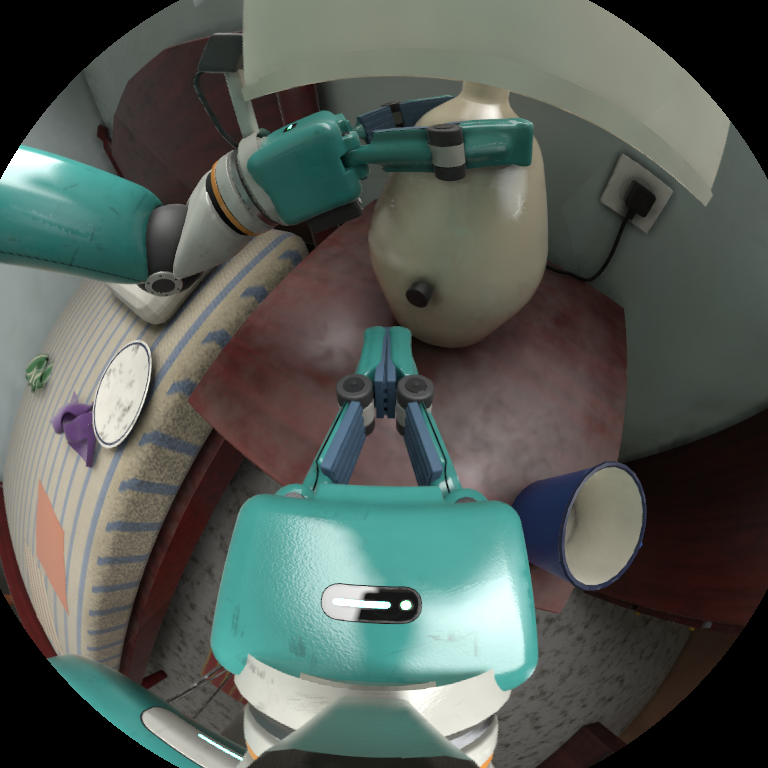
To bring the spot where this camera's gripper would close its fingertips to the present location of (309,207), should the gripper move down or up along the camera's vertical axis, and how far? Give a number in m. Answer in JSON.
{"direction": "up", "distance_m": 0.082}

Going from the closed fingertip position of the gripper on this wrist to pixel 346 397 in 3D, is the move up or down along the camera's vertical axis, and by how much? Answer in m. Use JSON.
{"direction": "down", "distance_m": 0.018}

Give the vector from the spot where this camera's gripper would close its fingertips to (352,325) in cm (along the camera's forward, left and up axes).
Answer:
(12.8, 3.4, 4.7)

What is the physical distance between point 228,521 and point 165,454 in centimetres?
49.5

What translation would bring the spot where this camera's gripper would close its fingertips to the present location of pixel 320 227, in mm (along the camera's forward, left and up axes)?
(11, 43, 89)

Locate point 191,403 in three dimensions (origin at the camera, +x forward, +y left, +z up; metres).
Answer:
(0.235, 0.212, -0.022)

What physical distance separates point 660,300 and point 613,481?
368mm

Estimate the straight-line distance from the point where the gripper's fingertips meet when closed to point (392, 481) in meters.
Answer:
0.114

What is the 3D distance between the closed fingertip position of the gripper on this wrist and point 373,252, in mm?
96

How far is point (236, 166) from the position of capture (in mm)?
89

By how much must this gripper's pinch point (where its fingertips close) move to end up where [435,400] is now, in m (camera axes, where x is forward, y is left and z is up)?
(0.094, -0.044, -0.027)

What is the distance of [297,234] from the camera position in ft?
1.737

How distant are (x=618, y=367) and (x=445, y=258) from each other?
28.1 cm

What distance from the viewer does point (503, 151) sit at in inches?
3.03

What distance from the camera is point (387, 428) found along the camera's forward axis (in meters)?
0.221

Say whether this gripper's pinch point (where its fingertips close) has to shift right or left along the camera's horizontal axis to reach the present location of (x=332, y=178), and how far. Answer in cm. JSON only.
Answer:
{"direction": "left", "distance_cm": 2.7}

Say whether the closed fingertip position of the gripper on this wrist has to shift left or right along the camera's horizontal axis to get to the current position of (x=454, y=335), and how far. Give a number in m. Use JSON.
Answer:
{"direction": "right", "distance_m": 0.057}

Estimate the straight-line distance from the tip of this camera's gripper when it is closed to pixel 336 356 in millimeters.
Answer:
125

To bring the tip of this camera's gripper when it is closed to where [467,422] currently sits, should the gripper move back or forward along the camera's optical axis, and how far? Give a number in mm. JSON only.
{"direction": "forward", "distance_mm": 85}

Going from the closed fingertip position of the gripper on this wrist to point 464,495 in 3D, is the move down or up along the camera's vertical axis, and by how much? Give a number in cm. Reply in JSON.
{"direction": "down", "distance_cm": 4.4}
